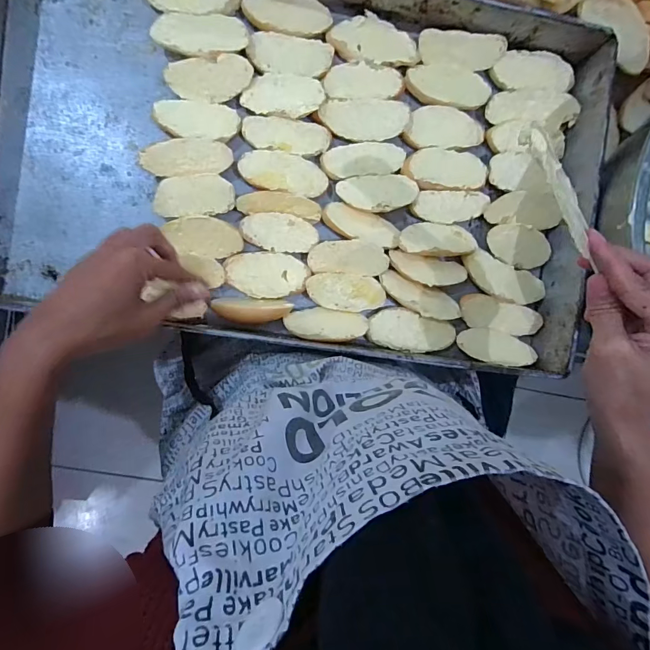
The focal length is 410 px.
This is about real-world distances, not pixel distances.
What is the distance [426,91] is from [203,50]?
0.234 meters

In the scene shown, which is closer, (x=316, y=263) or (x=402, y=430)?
(x=402, y=430)

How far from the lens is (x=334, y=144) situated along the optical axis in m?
0.445

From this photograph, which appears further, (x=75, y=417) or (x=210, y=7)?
(x=75, y=417)

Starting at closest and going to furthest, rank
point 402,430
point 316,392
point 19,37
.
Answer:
point 402,430 → point 316,392 → point 19,37

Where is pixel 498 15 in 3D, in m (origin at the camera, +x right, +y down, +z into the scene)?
(0.175, -0.314, 0.412)

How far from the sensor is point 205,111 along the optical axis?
41.5 centimetres

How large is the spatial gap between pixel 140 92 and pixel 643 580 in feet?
1.752

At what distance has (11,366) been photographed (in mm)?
261

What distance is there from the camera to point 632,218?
344mm

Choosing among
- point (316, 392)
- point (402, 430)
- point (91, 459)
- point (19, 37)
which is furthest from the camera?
point (91, 459)

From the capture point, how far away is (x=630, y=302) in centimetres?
27.5

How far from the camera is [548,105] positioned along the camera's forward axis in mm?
449

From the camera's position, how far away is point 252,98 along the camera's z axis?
417 mm

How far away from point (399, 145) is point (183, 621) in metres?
0.451

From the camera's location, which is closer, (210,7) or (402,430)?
(402,430)

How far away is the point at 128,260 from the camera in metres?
0.298

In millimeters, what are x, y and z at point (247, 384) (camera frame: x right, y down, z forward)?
(-71, 55, 371)

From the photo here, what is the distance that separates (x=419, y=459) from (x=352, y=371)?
203 mm

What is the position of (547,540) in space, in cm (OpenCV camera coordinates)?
(11.6, 11.2, 21.1)

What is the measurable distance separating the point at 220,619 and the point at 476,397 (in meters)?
0.398

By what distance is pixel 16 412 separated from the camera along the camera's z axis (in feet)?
0.866

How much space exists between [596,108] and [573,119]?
0.025 meters
